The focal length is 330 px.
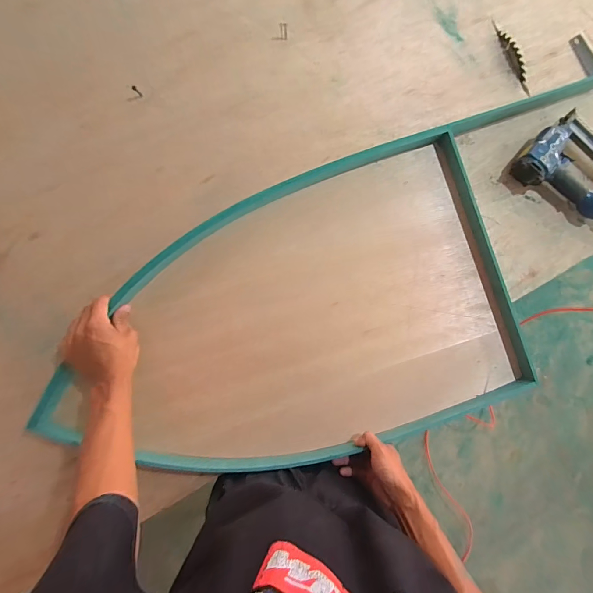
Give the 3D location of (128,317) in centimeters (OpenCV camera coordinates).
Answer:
(-26.1, 3.5, 56.6)

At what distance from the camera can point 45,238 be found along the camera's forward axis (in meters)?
0.590

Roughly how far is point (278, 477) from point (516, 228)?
62.1 centimetres

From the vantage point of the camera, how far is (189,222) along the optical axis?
597 millimetres

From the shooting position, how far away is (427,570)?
342 mm

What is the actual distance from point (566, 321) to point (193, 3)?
5.487ft

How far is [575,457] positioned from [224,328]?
1703mm

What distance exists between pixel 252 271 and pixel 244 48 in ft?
1.277

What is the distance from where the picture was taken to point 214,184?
596 mm

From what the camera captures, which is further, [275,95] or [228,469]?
[275,95]

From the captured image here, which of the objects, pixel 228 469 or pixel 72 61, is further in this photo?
pixel 72 61

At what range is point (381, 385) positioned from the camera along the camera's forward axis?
57.8cm

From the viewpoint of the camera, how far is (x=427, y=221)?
1.902 feet

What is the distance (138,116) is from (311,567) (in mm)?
679

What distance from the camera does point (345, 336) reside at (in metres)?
0.587

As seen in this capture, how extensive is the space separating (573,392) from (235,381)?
62.18 inches

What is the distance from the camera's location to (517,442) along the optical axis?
1364 mm

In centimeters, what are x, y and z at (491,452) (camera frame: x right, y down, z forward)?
(86.4, 69.0, 136.3)

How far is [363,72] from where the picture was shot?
60.9 cm

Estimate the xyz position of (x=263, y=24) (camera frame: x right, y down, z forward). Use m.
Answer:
(-0.053, -0.476, 0.598)
